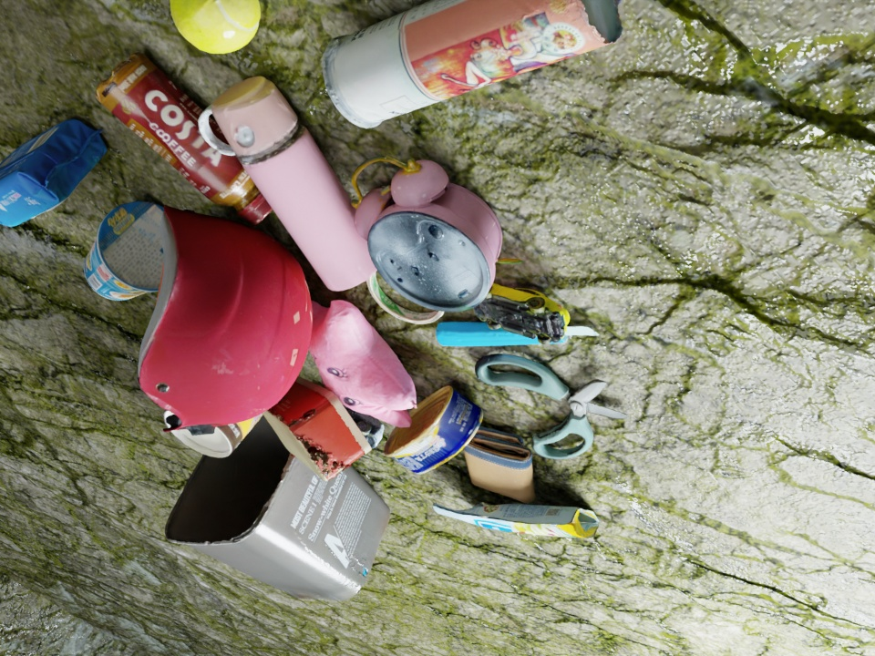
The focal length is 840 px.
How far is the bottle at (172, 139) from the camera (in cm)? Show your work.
Edge pixels: (113, 69), (269, 213)
Physical size parallel to the image plane ≈ 19.5 cm
Apparent size = √((269 - 113)² + (213 - 69)²) = 212 px
Depth = focal length × physical size / apparent size = 840 × 19.5 / 212 = 77.3 cm
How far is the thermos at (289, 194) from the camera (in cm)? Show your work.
Edge pixels: (224, 92), (373, 274)
Physical size parallel to the image plane ≈ 21.2 cm
Apparent size = √((373 - 224)² + (274 - 92)²) = 235 px
Depth = focal length × physical size / apparent size = 840 × 21.2 / 235 = 75.8 cm
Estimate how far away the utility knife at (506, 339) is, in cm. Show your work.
Edge pixels: (435, 334), (598, 334)
Physical size parallel to the image plane ≈ 16.3 cm
Apparent size = 598 - 435 = 163 px
Depth = focal length × physical size / apparent size = 840 × 16.3 / 163 = 84.0 cm
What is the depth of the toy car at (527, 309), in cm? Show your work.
Edge pixels: (474, 308), (565, 334)
Physical size parallel to the image plane ≈ 9.0 cm
Apparent size = √((565 - 474)² + (334 - 308)²) = 95 px
Depth = focal length × physical size / apparent size = 840 × 9.0 / 95 = 79.6 cm
